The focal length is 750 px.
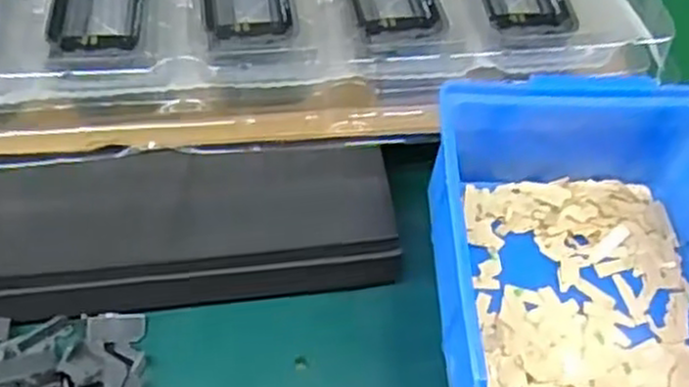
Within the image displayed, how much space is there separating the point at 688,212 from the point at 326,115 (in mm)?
160

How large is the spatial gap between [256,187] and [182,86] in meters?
0.048

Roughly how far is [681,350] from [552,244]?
0.210ft

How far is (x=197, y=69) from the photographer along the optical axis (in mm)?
287

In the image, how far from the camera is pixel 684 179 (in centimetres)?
31.9

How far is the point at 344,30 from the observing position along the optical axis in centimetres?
30.2

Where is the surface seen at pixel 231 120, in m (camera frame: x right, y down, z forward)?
(-0.044, -0.028, 0.293)

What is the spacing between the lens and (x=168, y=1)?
0.307 m

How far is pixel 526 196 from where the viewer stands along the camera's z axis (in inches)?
12.90

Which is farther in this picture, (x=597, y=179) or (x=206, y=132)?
(x=597, y=179)

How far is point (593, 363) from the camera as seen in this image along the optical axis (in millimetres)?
289

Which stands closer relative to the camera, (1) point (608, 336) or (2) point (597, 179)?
(1) point (608, 336)

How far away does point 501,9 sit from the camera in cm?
31.9

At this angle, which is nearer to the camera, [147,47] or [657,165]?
[147,47]

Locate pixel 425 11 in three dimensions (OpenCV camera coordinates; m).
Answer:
(0.034, -0.077, 0.313)

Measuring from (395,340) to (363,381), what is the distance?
2.1 centimetres

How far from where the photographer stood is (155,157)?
11.68 inches

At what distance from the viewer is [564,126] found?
1.057ft

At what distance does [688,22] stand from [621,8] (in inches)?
57.80

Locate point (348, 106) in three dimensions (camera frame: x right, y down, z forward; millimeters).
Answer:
(2, -35, 296)

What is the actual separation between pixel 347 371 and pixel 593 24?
171 millimetres
